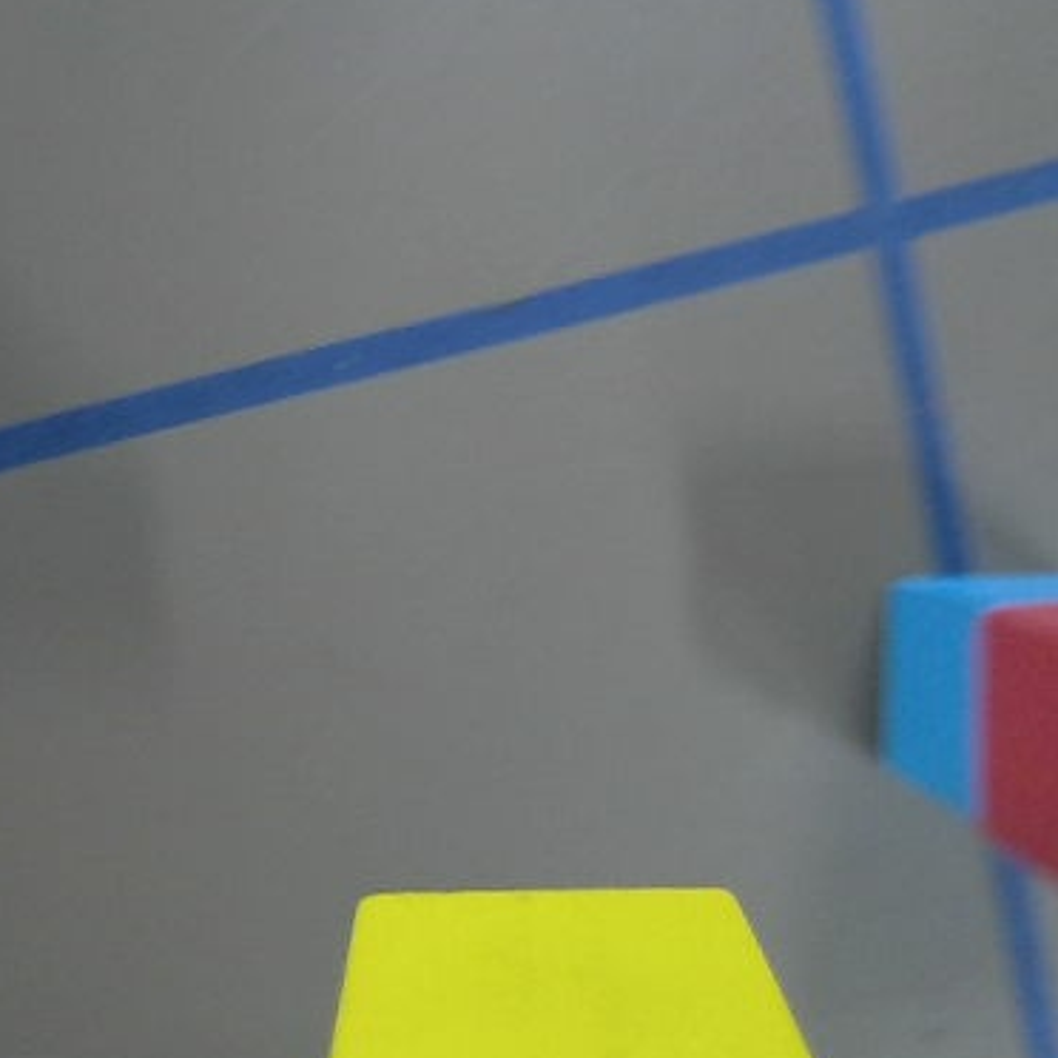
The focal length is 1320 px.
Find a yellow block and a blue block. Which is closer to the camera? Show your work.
Yellow block: at (510, 1016), depth ≈ 14.4 cm
Blue block: at (934, 740), depth ≈ 30.7 cm
Comparison: 14.4 < 30.7
Closer to the camera: yellow block
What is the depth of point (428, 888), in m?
0.327
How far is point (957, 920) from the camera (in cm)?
34.3
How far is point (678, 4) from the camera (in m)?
0.321
